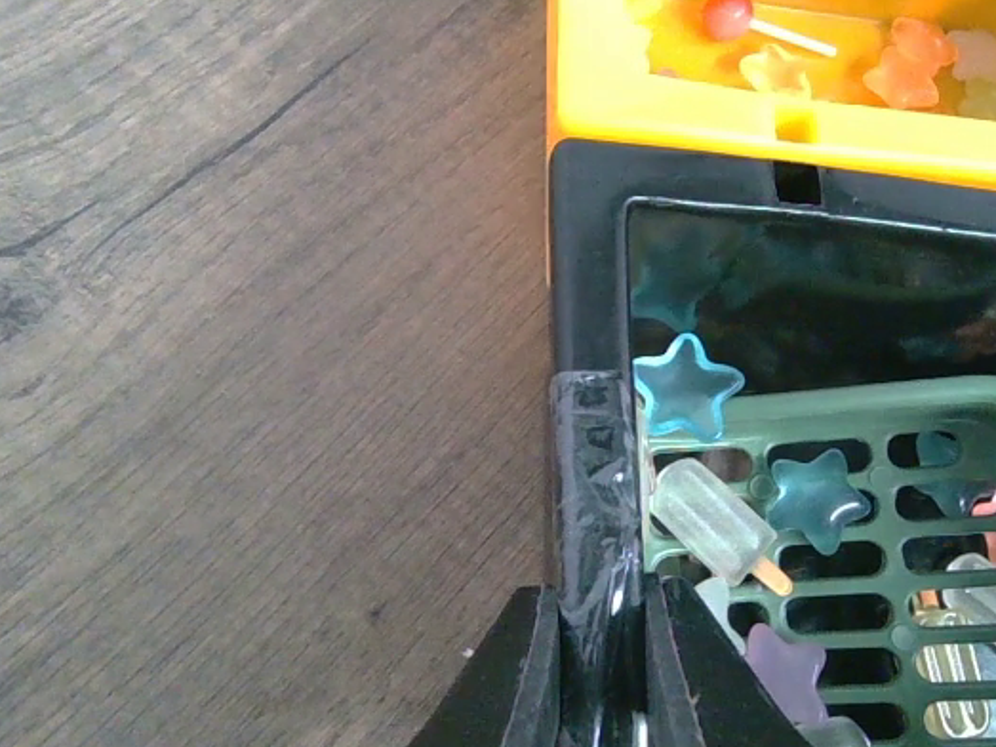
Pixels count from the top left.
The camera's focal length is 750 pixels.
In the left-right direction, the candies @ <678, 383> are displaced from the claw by 0.5 in right.
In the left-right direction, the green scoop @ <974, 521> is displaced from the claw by 2.8 in right.
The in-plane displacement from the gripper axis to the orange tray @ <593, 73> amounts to 0.1 in left and 2.5 in up.
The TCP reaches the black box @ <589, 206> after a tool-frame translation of 0.1 in left, 1.9 in up and 1.0 in forward.
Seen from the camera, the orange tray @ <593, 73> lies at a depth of 4.1 in.
